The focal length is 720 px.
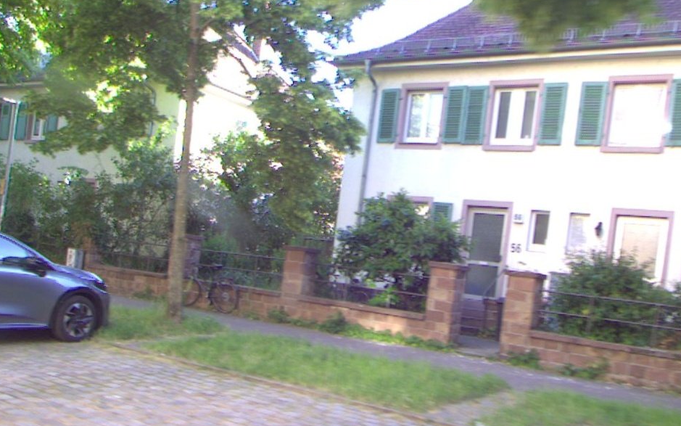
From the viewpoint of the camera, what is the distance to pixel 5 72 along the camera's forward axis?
66.1 feet

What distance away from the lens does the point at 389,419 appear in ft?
23.1

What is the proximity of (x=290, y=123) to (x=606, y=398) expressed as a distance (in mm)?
5988

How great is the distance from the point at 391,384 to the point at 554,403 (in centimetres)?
189

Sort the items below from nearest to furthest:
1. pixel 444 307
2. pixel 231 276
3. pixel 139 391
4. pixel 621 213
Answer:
pixel 139 391
pixel 444 307
pixel 621 213
pixel 231 276

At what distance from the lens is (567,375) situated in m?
11.0

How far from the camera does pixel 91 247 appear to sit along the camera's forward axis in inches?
728

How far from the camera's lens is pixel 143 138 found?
1125 centimetres

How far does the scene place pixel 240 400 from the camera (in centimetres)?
718

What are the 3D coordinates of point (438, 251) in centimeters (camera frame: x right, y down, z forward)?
(188, 71, 1360)

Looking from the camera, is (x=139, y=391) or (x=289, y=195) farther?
(x=289, y=195)

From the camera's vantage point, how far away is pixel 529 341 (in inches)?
464

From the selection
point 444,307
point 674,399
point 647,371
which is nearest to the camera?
point 674,399

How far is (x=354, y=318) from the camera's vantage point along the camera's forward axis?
13.8 metres

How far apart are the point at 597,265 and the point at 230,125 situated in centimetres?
1539

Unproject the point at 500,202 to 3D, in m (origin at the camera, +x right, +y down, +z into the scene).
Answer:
(3.75, -0.24, 16.67)

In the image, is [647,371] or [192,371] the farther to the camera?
[647,371]

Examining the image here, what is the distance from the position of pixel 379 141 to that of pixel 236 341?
930cm

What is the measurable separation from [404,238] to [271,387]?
20.8 feet

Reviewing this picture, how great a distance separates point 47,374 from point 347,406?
317cm

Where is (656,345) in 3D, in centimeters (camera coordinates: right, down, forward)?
(506, 202, 1105)

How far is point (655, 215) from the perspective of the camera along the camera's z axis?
14682 mm

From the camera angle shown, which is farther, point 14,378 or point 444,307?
point 444,307
